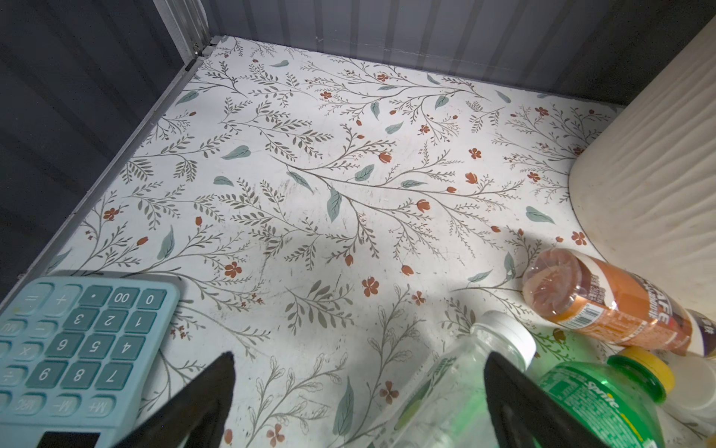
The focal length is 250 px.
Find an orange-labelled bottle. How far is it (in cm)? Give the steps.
Location: (585, 294)
Endpoints: (609, 342), (636, 274)
Span in pixels = √((636 - 609)² + (342 - 274)²) = 73 px
True span ≈ 5.2 cm
Distance = focal length × true span / span in pixels = 250 × 5.2 / 73 = 17.8 cm
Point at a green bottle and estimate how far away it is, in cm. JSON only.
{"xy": [610, 395], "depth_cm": 15.5}
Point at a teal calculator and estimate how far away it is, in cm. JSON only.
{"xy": [83, 329], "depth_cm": 18.5}
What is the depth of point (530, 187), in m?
0.300
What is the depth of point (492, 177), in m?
0.303
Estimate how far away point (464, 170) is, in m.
0.305
